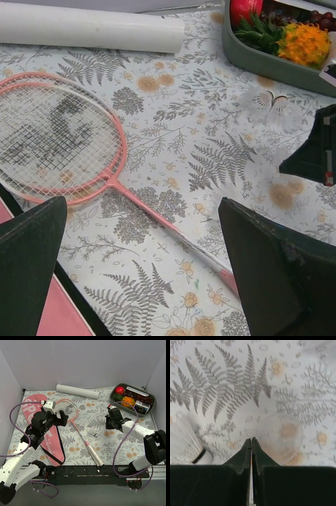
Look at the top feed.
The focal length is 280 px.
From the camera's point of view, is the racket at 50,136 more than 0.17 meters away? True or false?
True

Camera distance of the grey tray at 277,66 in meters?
0.566 meters

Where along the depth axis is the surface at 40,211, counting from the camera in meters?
0.116 meters

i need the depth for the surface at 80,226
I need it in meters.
0.379 meters

